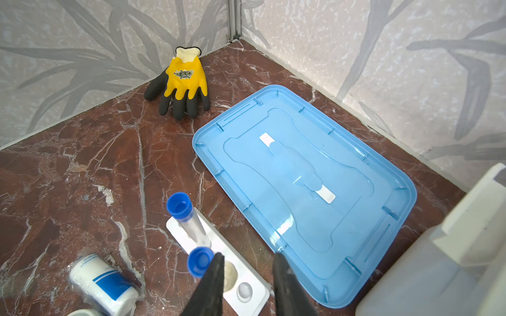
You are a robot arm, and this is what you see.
Which border of the image, right or left, is farther from the white cup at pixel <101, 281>?
Answer: right
At a constant speed, which of the bottle at pixel <180, 206> or the white cup would the camera reach sooner if heading straight for it?
Answer: the bottle
With sorted(objs, key=lambda o: o.x), would the white cup appear after or before a detection at the image's centre column?
Answer: before
To drag a selection box from the center of the white cup to the center of the bottle at pixel <180, 206> in top-origin pixel coordinates, would the y displacement be positive or negative?
Answer: negative
Towing the white cup and the bottle at pixel <180, 206> away from the lens together, is the bottle at pixel <180, 206> the trailing one?
Answer: yes
